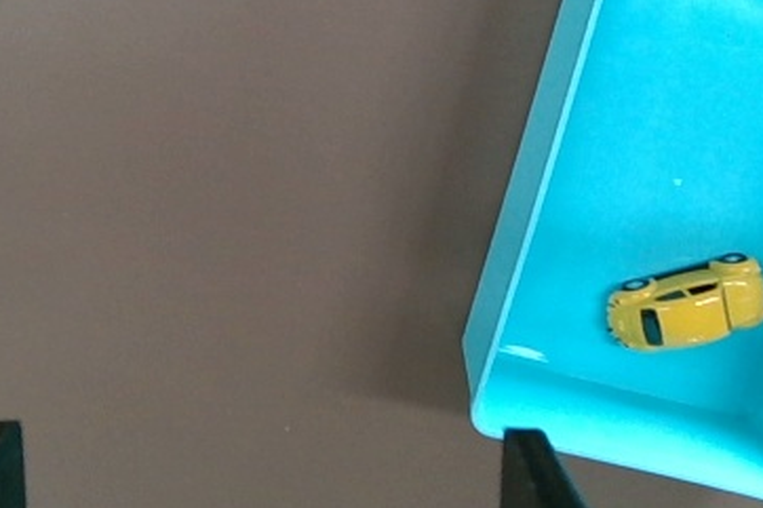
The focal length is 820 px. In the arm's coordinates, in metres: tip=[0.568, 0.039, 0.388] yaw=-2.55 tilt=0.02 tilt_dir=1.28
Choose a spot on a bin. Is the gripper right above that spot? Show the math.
Bin: pixel (532, 205)
Spot straight below the gripper: (311, 162)
Error right in the image ≈ 0.127 m
Error up in the image ≈ -0.013 m
Image right, in the arm's axes = (cos(yaw), sin(yaw)) = (cos(-2.55), sin(-2.55)) = (-0.830, -0.558)
Image up, in the arm's axes = (-sin(yaw), cos(yaw)) = (0.558, -0.830)
Move = error right × image right + error up × image up = 0.127 × (-0.830, -0.558) + (-0.013) × (0.558, -0.830) = (-0.113, -0.060) m
Target = tip + move = (0.568, 0.039) + (-0.113, -0.060) = (0.455, -0.021) m
Length of the move = √((-0.113)² + (-0.060)²) = 0.128 m
Lined up (within 0.02 m)? 0.128 ≥ 0.02, so no
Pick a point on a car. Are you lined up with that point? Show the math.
Car: pixel (688, 306)
Spot straight below the gripper: (311, 162)
Error right in the image ≈ 0.247 m
Error up in the image ≈ -0.094 m
Image right, in the arm's axes = (cos(yaw), sin(yaw)) = (cos(-2.55), sin(-2.55)) = (-0.830, -0.558)
Image up, in the arm's axes = (-sin(yaw), cos(yaw)) = (0.558, -0.830)
Move = error right × image right + error up × image up = 0.247 × (-0.830, -0.558) + (-0.094) × (0.558, -0.830) = (-0.257, -0.060) m
Target = tip + move = (0.568, 0.039) + (-0.257, -0.060) = (0.311, -0.021) m
Length of the move = √((-0.257)² + (-0.060)²) = 0.264 m
Lined up (within 0.02 m)? 0.264 ≥ 0.02, so no
